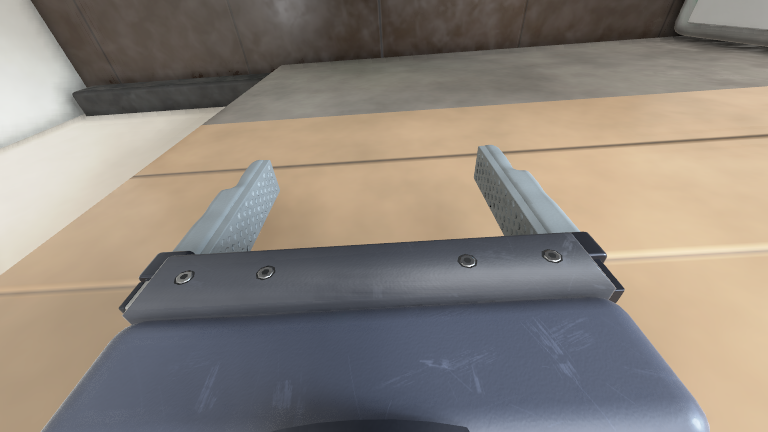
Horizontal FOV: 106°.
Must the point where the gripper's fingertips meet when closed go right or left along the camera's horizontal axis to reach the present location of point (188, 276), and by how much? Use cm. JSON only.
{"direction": "left", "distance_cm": 4.4}

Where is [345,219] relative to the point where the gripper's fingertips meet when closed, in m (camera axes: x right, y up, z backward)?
(-0.024, -0.029, -0.061)

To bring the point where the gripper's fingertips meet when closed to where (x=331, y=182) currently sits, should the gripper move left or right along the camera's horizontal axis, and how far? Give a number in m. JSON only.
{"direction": "left", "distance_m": 0.043}

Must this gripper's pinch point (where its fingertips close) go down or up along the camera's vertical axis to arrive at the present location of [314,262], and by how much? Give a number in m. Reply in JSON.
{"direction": "down", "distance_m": 0.038}

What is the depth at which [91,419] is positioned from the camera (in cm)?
4.8

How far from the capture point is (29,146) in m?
0.615

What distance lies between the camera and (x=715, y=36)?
0.645 m

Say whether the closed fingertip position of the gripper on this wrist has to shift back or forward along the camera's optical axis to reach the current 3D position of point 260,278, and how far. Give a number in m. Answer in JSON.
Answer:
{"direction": "back", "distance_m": 0.090}

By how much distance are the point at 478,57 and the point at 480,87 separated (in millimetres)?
271

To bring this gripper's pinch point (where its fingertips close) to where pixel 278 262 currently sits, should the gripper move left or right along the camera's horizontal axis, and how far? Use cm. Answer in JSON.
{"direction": "left", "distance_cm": 2.2}

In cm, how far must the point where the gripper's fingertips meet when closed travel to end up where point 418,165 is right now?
13.0

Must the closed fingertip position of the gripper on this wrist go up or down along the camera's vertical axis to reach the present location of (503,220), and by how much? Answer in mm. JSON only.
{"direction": "down", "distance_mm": 28}

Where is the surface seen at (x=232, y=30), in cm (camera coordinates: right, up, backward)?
(-38.0, 46.6, -73.0)

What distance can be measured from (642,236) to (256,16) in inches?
34.31

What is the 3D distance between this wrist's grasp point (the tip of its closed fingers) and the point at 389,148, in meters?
0.165

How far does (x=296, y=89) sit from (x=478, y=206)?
0.472 metres

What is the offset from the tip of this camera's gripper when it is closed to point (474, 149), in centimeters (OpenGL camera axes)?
(10.0, 4.3, -14.3)

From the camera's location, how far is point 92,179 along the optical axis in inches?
18.59

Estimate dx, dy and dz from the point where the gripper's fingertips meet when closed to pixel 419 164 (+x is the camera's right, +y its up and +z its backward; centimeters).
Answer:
(4.0, 2.4, -12.4)

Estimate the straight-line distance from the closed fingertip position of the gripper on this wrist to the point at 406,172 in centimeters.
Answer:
11.7
